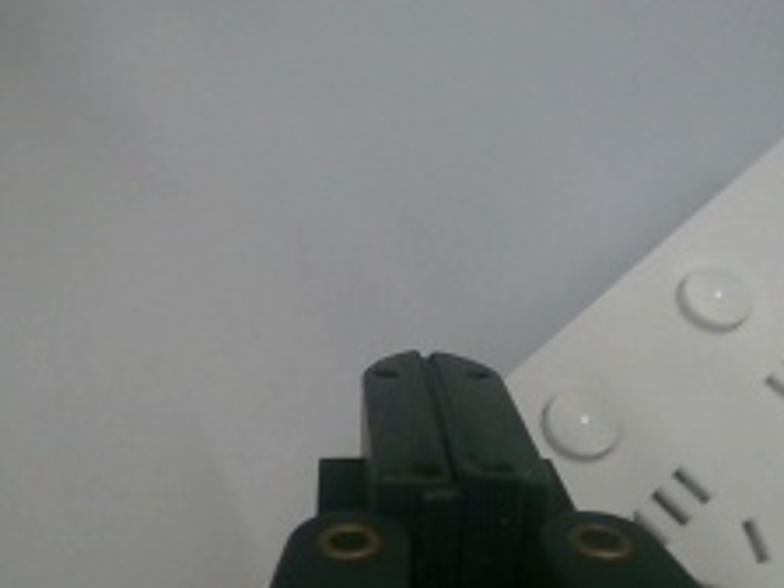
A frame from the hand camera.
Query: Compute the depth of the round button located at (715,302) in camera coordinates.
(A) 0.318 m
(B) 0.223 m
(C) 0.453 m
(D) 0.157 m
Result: (D)
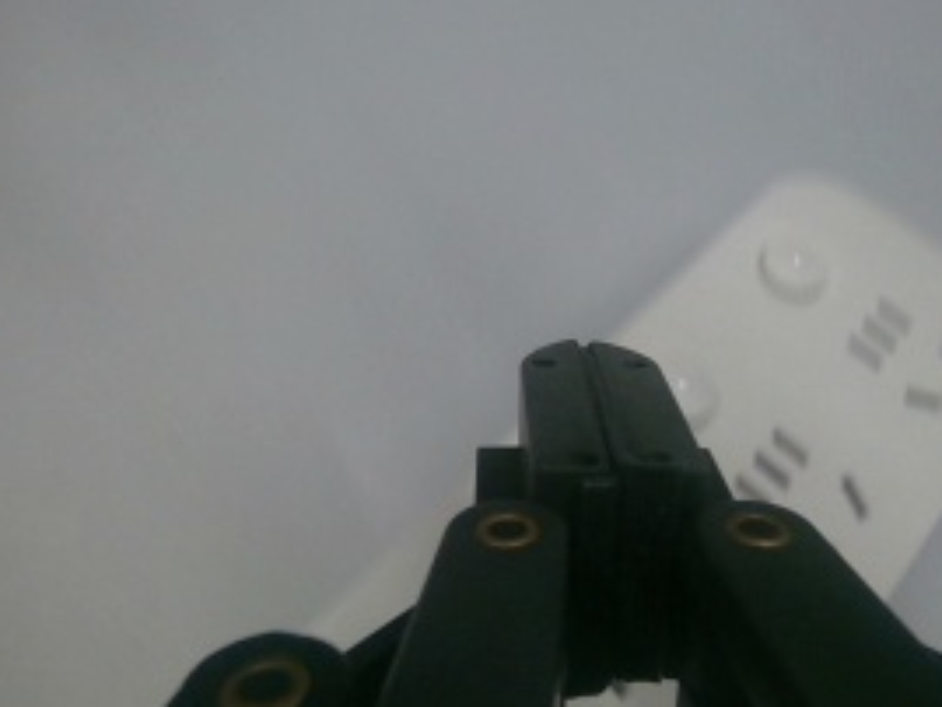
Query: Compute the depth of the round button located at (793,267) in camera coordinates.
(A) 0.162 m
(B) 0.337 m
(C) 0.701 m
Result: (A)
